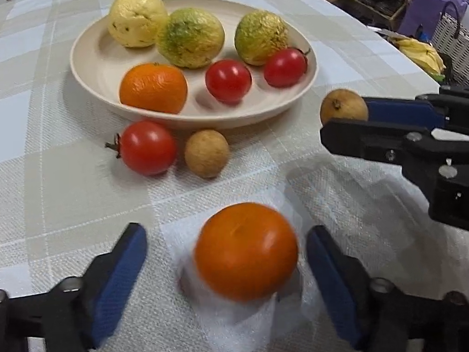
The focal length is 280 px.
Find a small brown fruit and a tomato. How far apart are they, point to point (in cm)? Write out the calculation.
Small brown fruit: pixel (207, 153), depth ~ 14.2 cm
Tomato: pixel (147, 147), depth ~ 13.6 cm
Difference in the image plane ~ 3.0 cm
Depth difference = 14.2 - 13.6 = 0.6 cm
Total distance = sqrt(difference in the image plane**2 + depth difference**2) = sqrt(3.0**2 + 0.6**2) = 3.1 cm
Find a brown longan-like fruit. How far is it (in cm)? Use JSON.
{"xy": [343, 105], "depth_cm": 13.4}
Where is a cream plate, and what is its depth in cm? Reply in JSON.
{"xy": [96, 63], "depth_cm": 20.6}
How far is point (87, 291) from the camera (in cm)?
6.9
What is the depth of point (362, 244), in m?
0.139
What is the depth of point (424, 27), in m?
0.948
